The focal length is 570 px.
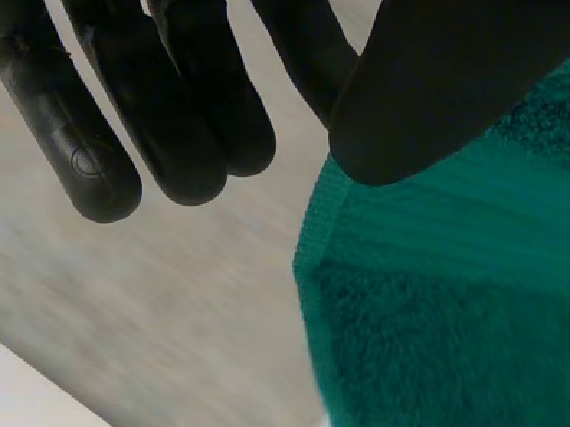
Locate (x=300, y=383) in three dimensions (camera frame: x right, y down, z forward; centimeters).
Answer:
(1.9, 22.1, 73.8)

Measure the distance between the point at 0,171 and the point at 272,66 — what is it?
362 millimetres

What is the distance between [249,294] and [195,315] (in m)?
0.075

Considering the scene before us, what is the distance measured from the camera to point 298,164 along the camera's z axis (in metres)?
0.717

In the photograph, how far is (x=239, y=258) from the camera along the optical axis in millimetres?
717

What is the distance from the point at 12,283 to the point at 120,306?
0.451ft

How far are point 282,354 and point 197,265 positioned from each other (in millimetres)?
160

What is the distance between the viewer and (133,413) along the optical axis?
2.349 feet

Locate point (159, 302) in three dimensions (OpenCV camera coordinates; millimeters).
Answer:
(-160, 113, 710)

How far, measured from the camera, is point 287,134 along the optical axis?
2.338ft

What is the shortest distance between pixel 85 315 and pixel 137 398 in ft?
0.416

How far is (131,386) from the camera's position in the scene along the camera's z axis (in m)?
0.713

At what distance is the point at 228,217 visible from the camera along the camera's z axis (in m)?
0.712

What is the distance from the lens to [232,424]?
2.399 ft

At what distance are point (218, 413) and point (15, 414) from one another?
0.817ft

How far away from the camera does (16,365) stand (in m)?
0.663

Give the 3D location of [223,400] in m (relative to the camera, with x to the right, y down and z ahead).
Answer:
(-0.080, 0.242, 0.728)

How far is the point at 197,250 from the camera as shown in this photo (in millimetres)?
710
